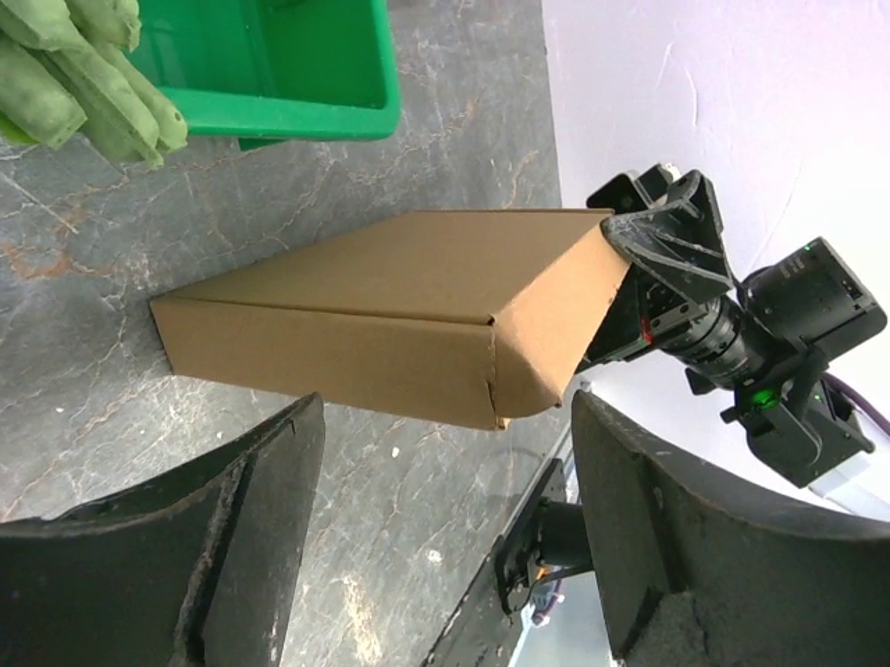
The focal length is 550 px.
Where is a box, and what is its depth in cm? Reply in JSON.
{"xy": [459, 318], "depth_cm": 15.3}
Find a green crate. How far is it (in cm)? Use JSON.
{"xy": [260, 72], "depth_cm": 24.4}
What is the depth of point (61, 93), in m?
0.098
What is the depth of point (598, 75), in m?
0.681
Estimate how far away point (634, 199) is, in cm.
40.4
